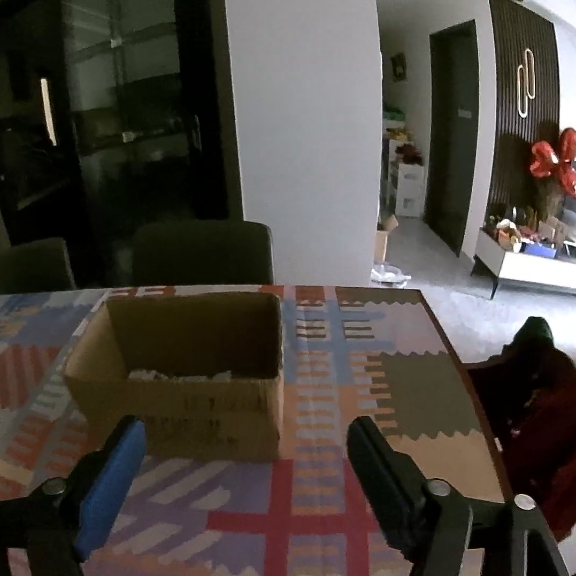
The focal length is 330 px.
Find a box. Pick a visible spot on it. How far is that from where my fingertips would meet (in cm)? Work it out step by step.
Where the fingertips would meet: at (249, 420), depth ≈ 12.9 cm
Box: at (224, 331), depth ≈ 43.3 cm
Ahead = object depth - fingertip depth = 43.3 - 12.9 = 30.4 cm
Right of the fingertips ≈ -2.9 cm
Down from the fingertips ≈ -3.4 cm
Total distance = √(ahead² + right² + down²) = √(30.4² + (-2.9)² + (-3.4)²) = 30.7 cm
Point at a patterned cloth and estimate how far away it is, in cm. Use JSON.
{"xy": [228, 558], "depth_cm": 28.5}
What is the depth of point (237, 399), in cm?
29.9
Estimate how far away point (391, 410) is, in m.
0.420
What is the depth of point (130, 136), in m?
1.279
